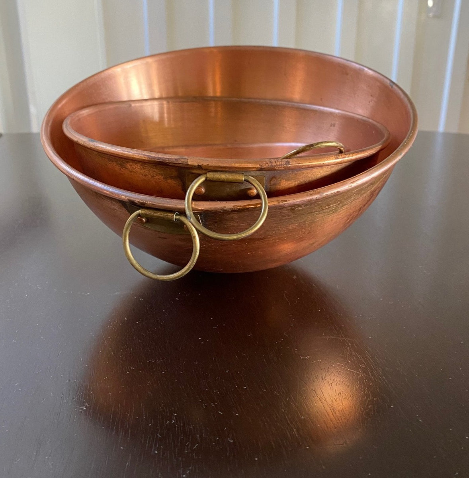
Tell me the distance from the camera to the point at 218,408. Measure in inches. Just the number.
15.3
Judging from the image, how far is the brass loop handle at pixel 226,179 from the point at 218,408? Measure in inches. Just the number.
4.5
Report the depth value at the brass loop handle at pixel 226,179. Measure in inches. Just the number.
15.7
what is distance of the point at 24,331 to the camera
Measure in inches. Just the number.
17.6
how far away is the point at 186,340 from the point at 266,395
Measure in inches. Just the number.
2.5
